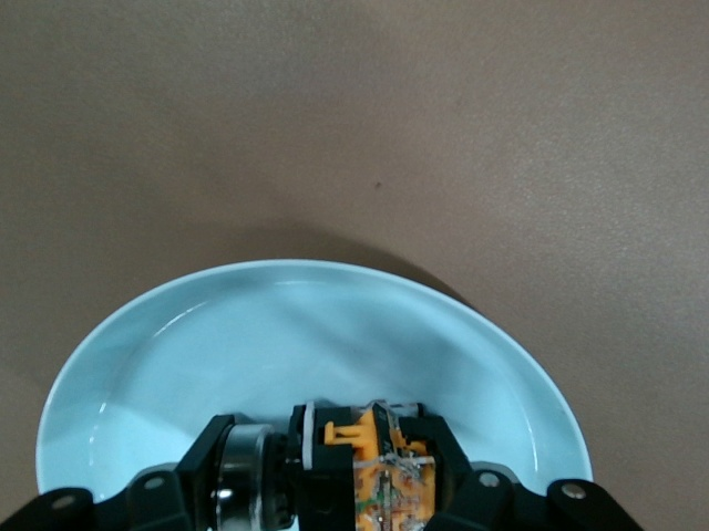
Question: Less than 33 centimeters between the lens and the light blue saucer at (277,343)? Answer yes or no.
Answer: yes

Question: Less than 20 centimeters between the lens and the orange switch at (382,469)? Answer yes or no.
Answer: yes

Question: Less than 10 centimeters between the lens and the point at (269,239)? Answer yes or no.
Answer: no

Question: Less than 7 centimeters between the lens and the point at (341,99)? Answer yes or no.
Answer: no

Question: Less than 8 centimeters between the lens and the point at (287,445)? Answer yes or no.
Answer: no

Question: Less than 30 centimeters between the lens and the point at (399,354)? Answer yes or no.
Answer: yes

